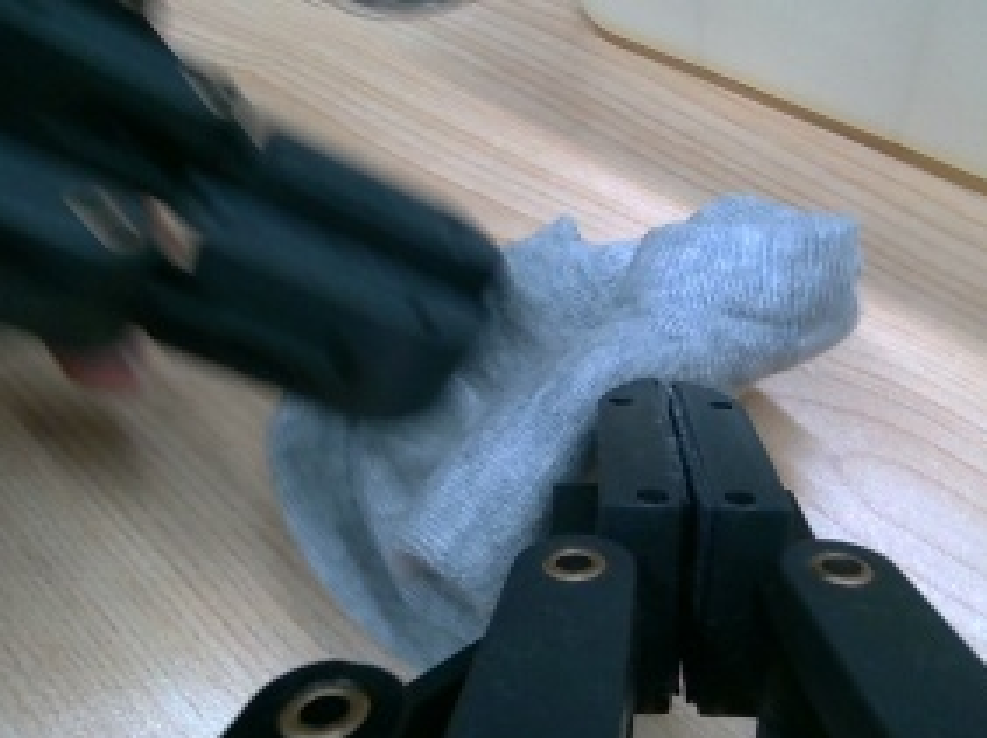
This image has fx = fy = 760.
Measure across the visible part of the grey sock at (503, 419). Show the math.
Real size ~ 7.8 cm
Opposite edges: (317, 571), (768, 204)
Apparent size = sqrt((768 - 317)**2 + (571 - 204)**2) = 581 px
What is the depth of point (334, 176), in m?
0.093
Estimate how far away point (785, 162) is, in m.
0.187
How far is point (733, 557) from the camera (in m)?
0.072
